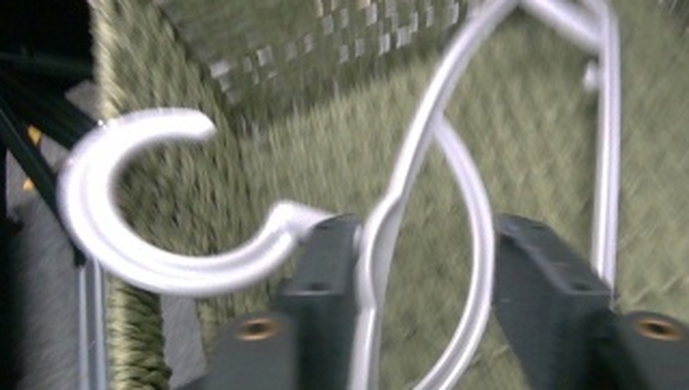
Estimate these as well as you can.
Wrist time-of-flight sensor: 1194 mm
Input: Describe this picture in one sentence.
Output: A dark gripper reaches over white plastic hangers that lie in a green woven basket.
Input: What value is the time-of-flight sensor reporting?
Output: The time-of-flight sensor reports 1194 mm.
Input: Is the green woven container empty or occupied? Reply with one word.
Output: Occupied
Input: depth check: the surface at (199, 108) vs the hook located at (106, 229), which is farther
Output: The surface at (199, 108).
Input: When you look at this picture and think about how far things are from the camera, which would you say is nearer, the surface at (63, 335) or the surface at (442, 266)?
Output: The surface at (442, 266).
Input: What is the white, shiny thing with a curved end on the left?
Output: It looks like a plastic clothes hanger.
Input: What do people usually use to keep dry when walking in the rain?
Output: An umbrella or raincoat
